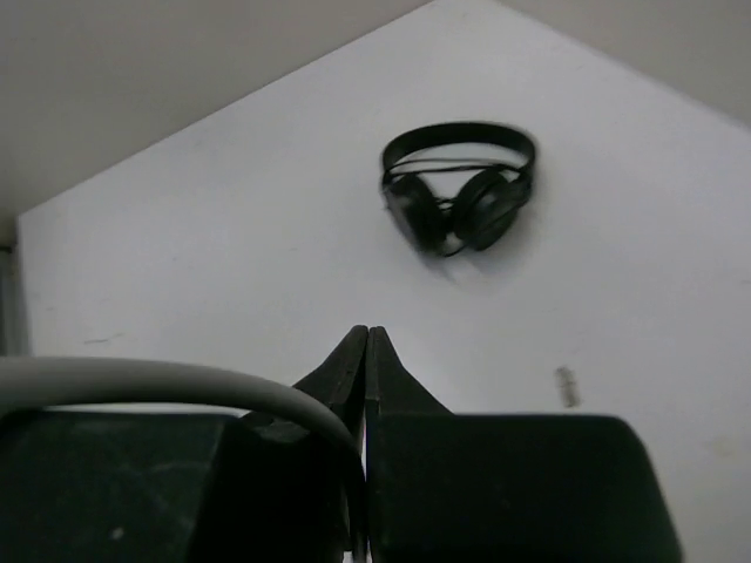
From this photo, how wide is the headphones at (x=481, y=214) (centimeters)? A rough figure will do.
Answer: 13 cm.
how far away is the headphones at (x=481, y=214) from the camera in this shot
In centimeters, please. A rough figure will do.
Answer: 37 cm.
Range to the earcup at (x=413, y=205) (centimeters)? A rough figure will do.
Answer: 39 cm.
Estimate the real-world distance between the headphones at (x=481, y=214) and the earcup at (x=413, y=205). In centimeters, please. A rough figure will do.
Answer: 6 cm.
